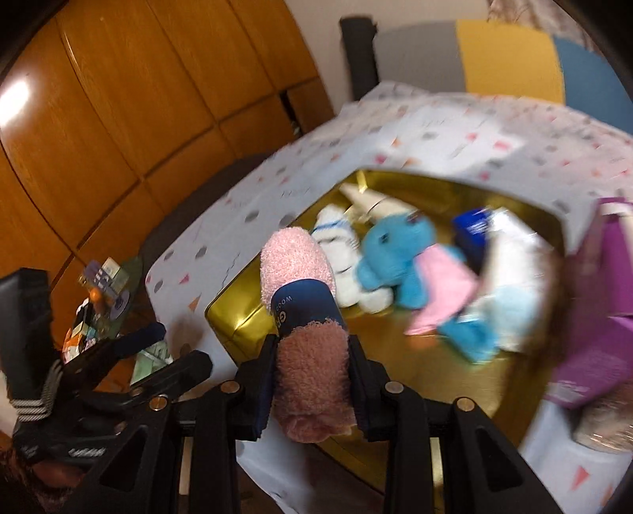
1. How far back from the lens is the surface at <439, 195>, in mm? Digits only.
254
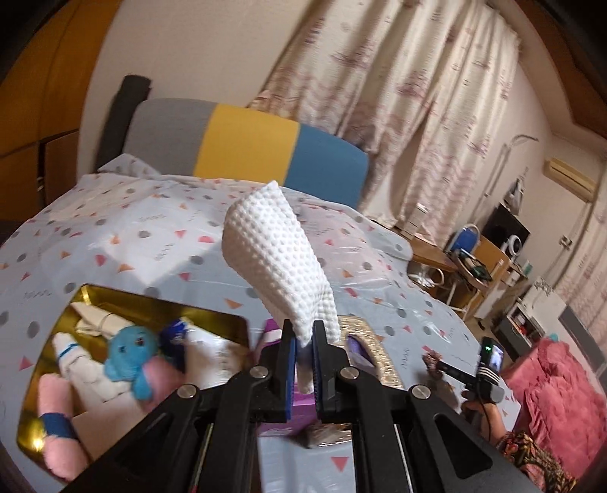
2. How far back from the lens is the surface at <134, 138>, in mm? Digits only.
702
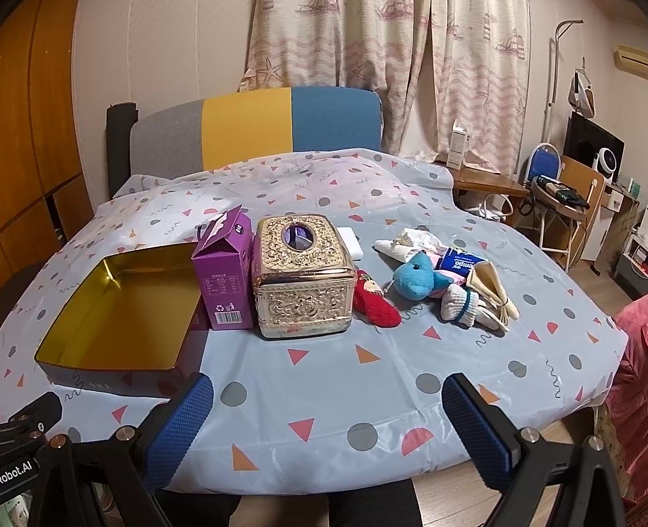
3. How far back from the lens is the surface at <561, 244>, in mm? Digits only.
1503
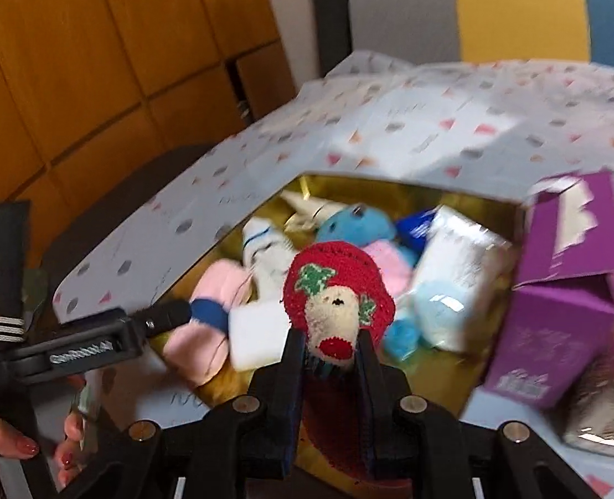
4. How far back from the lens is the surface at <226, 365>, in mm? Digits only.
292
